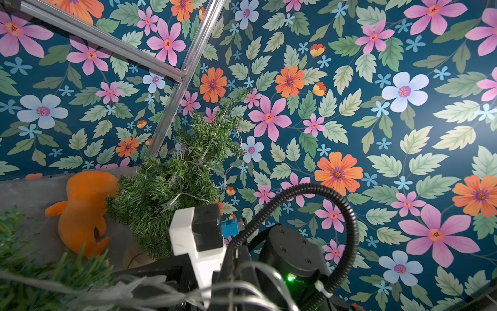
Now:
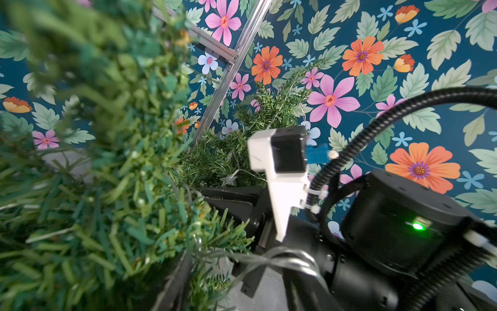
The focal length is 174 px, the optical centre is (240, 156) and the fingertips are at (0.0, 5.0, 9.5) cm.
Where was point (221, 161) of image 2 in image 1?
[162, 187]
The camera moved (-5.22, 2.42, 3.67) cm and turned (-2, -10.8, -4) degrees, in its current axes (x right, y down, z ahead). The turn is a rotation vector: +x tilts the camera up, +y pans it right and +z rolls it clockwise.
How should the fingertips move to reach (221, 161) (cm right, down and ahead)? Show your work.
In image 1: (162, 187)
Lens distortion: small
With the camera's turn undone = (162, 187) rotated by (2, 10.8, 4) degrees = (197, 175)
Disparity in x = 197 - 221 = -24 px
Pixels from centre = 197 - 240 = -43 px
Depth = (focal length * move right - pixels from centre * move ahead) / disparity = (174 * (-5.22) - (-43) * 3.67) / (-24) = (-908.28 - (-157.81)) / (-24) = -750.47 / (-24) = 31.3 cm
Right of the camera = (x - centre x) * depth / focal length = (221 - 240) * 31.3 / 174 = -3.4 cm
Down from the camera = (y - centre y) * depth / focal length = (161 - 156) * 31.3 / 174 = 0.9 cm
From the fingertips = (right, down, depth) - fingertips = (-3.4, 0.9, 31.3) - (0.0, 5.0, 9.5) = (-3.4, -4.1, 21.8) cm
Between the fingers? no
